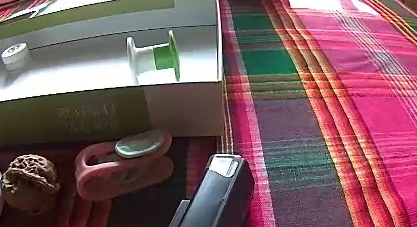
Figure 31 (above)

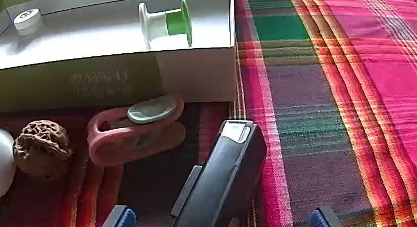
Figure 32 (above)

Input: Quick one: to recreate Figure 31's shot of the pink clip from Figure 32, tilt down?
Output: no
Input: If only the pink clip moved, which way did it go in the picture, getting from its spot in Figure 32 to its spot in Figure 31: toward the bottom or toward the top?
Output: toward the bottom
